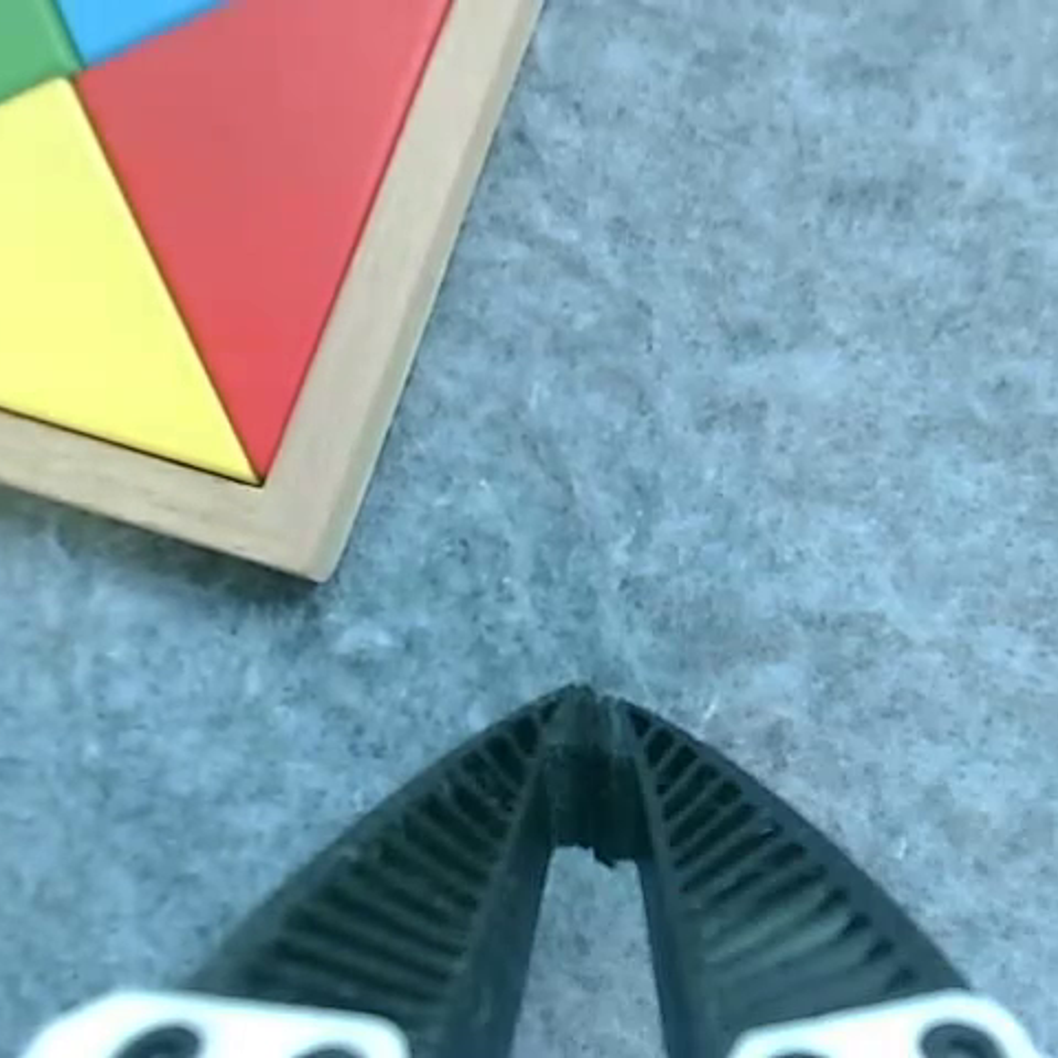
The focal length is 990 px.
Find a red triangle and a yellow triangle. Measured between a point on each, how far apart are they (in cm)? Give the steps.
Red triangle: pixel (250, 122), depth ≈ 14.1 cm
Yellow triangle: pixel (54, 320), depth ≈ 13.6 cm
Offset in the image plane ≈ 3.8 cm
Depth offset = 14.1 − 13.6 = 0.5 cm
Total distance = √(offset in the image plane² + depth offset²) = √(3.8² + 0.5²) = 3.8 cm
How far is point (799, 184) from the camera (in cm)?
14.8
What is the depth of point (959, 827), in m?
0.132
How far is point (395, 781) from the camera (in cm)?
13.3
